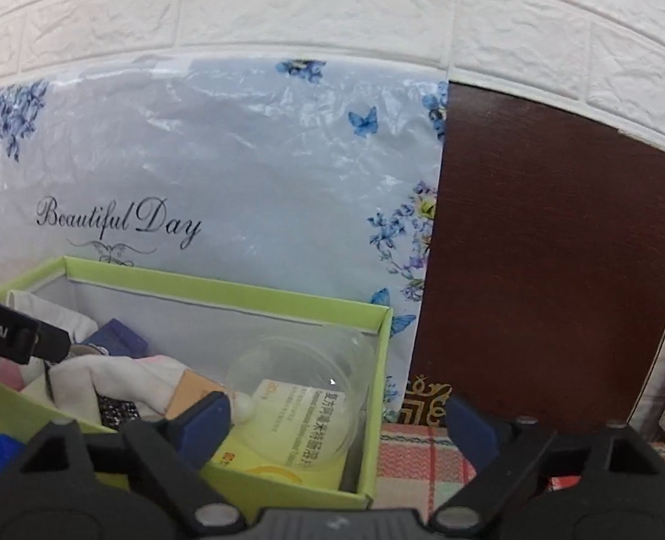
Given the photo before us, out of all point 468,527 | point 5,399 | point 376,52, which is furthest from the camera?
point 376,52

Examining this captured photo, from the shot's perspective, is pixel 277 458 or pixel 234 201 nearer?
pixel 277 458

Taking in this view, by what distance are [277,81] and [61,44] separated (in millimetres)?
233

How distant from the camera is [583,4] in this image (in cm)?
21.3

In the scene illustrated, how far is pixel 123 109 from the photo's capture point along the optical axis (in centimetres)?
26.0

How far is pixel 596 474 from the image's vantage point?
0.058 m

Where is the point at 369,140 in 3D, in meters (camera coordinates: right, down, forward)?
(0.023, -0.081, 0.247)

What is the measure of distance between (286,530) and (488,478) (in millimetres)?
38

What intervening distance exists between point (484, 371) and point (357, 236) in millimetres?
135

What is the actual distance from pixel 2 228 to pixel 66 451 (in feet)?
1.210

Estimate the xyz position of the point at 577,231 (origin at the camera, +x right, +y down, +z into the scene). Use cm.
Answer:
(16.6, -2.8, 24.2)

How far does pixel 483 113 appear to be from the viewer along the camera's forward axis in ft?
0.764

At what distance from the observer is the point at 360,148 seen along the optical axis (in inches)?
9.80

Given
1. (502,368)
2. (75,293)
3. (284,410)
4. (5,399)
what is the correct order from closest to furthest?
(5,399) → (284,410) → (502,368) → (75,293)

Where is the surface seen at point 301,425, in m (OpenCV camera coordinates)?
(-0.018, 0.087, 0.219)

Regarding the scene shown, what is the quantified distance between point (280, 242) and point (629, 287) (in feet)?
0.841

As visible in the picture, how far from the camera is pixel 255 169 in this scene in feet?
0.856

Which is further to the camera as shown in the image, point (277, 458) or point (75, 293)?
point (75, 293)

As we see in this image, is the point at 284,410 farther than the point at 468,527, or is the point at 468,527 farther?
the point at 284,410

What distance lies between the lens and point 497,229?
25.1 centimetres

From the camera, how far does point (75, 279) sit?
0.302 meters

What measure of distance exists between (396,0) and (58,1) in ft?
1.028

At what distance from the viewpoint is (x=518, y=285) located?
0.846 ft
